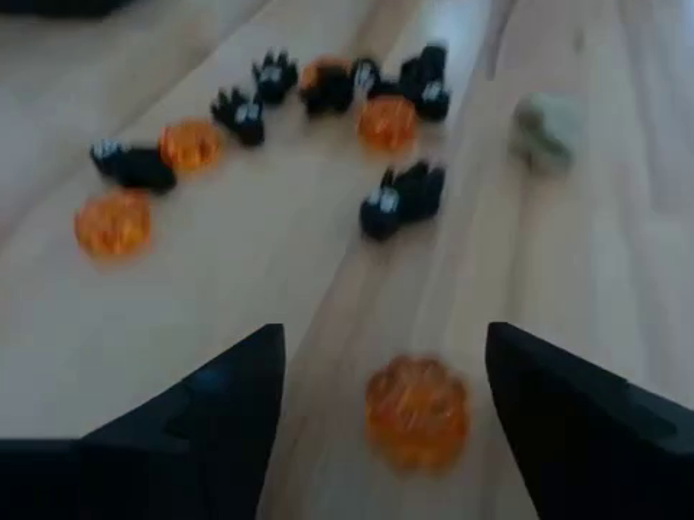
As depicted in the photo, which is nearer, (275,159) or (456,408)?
(456,408)

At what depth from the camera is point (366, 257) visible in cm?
14.6

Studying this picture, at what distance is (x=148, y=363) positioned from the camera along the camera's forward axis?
122mm

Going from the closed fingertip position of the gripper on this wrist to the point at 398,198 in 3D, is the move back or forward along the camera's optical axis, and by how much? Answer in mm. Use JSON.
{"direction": "forward", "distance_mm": 40}

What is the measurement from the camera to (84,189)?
0.173 m

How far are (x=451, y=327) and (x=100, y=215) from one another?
0.389 feet

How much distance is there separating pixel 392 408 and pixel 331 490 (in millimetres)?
23

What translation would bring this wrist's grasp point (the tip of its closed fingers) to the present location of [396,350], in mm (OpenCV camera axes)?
(4, 4, 14)

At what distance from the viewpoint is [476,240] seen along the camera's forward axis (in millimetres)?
150

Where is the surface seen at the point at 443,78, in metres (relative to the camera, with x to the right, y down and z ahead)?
(0.043, -0.082, 0.214)

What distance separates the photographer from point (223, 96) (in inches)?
7.81

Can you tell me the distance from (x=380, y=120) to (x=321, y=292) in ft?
0.272

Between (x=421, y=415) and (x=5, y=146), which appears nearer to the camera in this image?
(x=421, y=415)

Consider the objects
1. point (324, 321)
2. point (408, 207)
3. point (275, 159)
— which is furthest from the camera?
point (275, 159)

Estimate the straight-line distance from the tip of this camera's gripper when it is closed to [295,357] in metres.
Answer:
0.026

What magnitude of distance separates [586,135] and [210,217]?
0.486 ft

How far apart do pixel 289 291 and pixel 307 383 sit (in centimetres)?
3.1

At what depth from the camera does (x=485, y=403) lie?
4.43 inches

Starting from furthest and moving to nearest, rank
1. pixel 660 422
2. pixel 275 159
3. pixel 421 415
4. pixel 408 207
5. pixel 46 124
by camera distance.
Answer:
1. pixel 46 124
2. pixel 275 159
3. pixel 408 207
4. pixel 421 415
5. pixel 660 422

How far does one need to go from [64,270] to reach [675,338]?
17.6 centimetres

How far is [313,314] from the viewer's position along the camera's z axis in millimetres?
132

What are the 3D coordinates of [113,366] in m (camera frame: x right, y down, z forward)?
(-0.061, 0.028, 0.122)

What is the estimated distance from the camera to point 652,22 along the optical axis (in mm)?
264

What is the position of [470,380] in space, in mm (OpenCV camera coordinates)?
(30, 30, 117)

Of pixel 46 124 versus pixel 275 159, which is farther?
pixel 46 124

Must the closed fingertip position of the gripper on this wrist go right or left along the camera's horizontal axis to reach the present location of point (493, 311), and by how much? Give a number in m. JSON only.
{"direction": "right", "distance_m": 0.032}

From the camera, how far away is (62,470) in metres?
0.037
